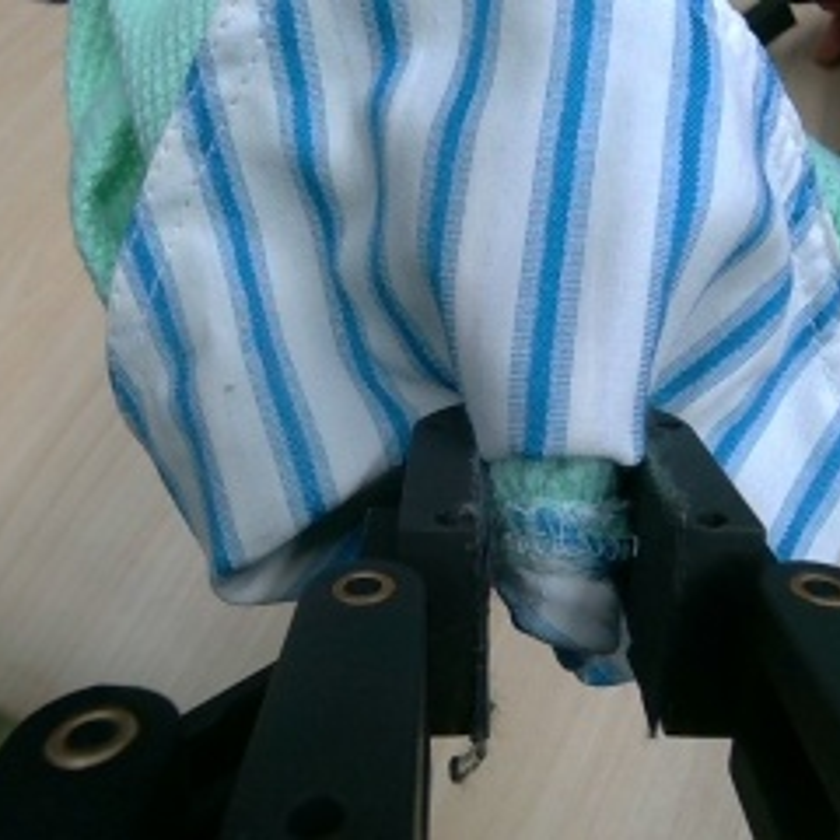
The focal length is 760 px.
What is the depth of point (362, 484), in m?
0.098
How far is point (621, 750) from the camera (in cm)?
27.0
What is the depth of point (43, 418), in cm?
29.4
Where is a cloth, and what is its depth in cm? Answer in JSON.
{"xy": [491, 229], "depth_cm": 8.4}
